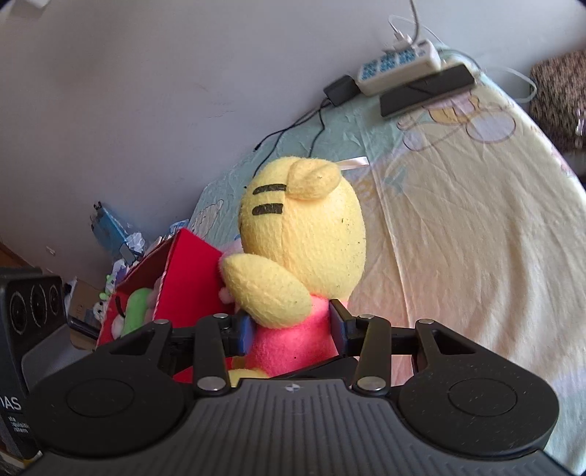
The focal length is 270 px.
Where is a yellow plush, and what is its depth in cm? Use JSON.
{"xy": [300, 219], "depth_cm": 13.7}
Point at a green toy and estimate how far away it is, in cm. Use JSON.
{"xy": [137, 306], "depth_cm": 37.1}
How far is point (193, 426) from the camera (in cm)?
4.2
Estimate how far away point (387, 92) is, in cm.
40.1
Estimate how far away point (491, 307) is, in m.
0.165
